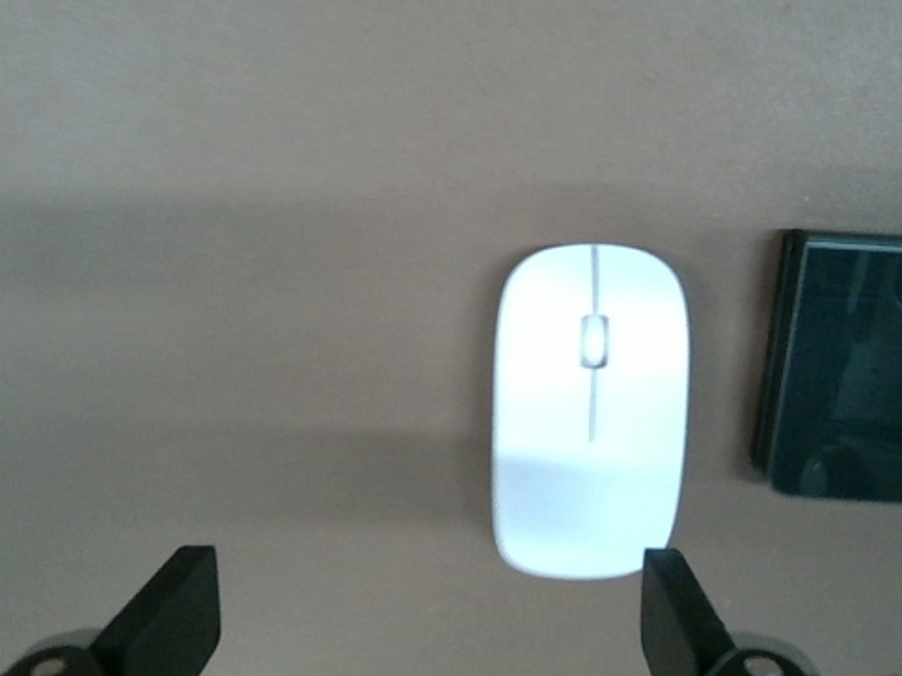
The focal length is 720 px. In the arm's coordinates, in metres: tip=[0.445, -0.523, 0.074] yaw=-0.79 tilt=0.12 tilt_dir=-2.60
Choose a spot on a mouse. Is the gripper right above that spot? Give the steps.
Mouse: pixel (589, 408)
Spot straight below the gripper: (451, 453)
Error right in the image: about 0.044 m
Error up in the image: about 0.023 m
Image right, in the arm's axes = (cos(yaw), sin(yaw)) = (cos(-0.79), sin(-0.79)) = (0.704, -0.710)
Image up, in the arm's axes = (-sin(yaw), cos(yaw)) = (0.710, 0.704)
Move = error right * image right + error up * image up = 0.044 * (0.704, -0.710) + 0.023 * (0.710, 0.704) = (0.047, -0.015) m
Goal = tip + move = (0.445, -0.523) + (0.047, -0.015) = (0.492, -0.538) m
Length of the move = sqrt(0.047^2 + (-0.015)^2) = 0.049 m
Lined up (within 0.02 m)? 0.049 >= 0.02, so no
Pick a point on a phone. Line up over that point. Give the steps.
Phone: pixel (895, 367)
Spot straight below the gripper: (451, 453)
Error right in the image: about 0.139 m
Error up in the image: about 0.031 m
Image right, in the arm's axes = (cos(yaw), sin(yaw)) = (cos(-0.79), sin(-0.79)) = (0.704, -0.710)
Image up, in the arm's axes = (-sin(yaw), cos(yaw)) = (0.710, 0.704)
Move = error right * image right + error up * image up = 0.139 * (0.704, -0.710) + 0.031 * (0.710, 0.704) = (0.120, -0.077) m
Goal = tip + move = (0.445, -0.523) + (0.120, -0.077) = (0.565, -0.600) m
Length of the move = sqrt(0.120^2 + (-0.077)^2) = 0.143 m
Lined up before the move (within 0.02 m)? 0.143 >= 0.02, so no
